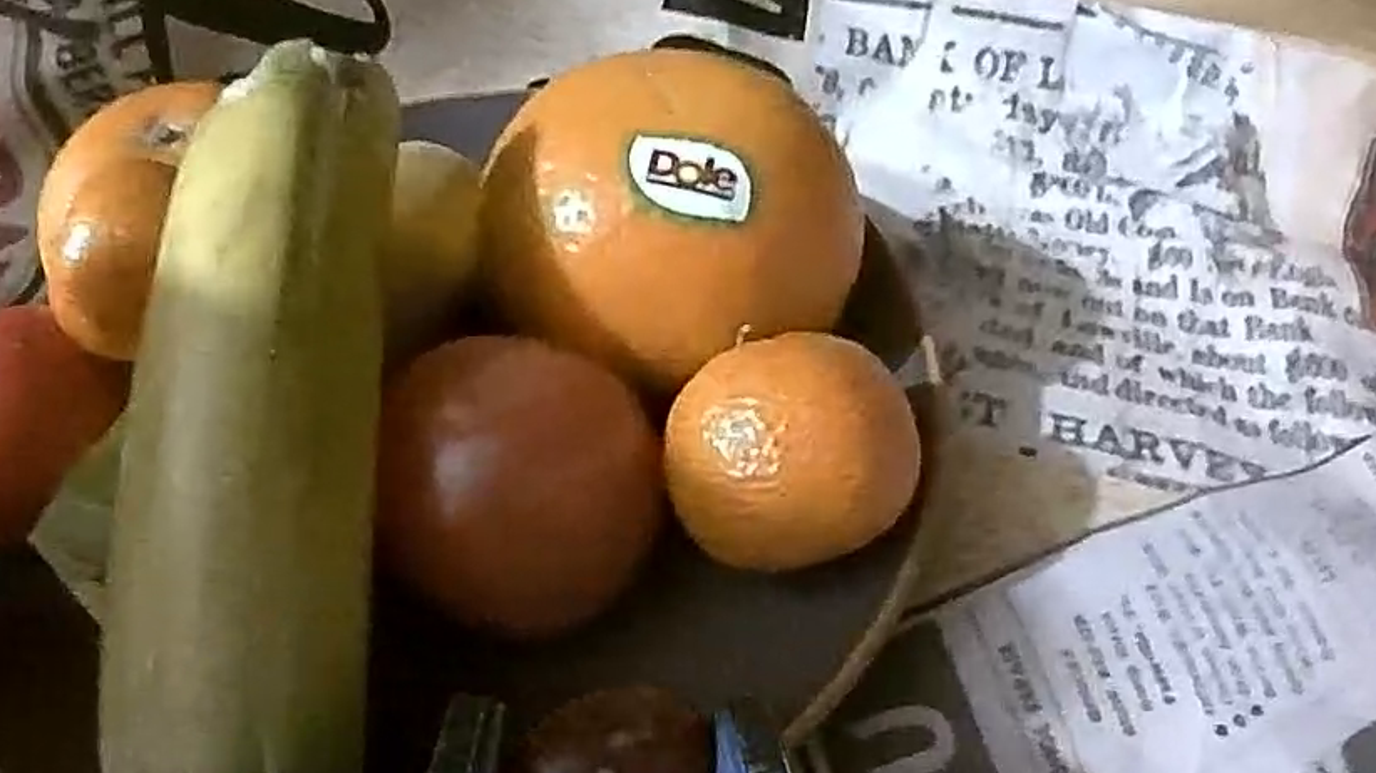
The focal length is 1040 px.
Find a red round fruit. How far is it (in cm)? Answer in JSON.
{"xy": [521, 470], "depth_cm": 14.1}
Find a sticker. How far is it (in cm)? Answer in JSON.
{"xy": [688, 176], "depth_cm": 15.0}
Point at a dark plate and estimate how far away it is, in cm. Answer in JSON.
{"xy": [697, 629], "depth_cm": 15.4}
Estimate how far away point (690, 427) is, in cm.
14.6
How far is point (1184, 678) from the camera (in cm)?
14.6
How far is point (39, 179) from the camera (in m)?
0.273
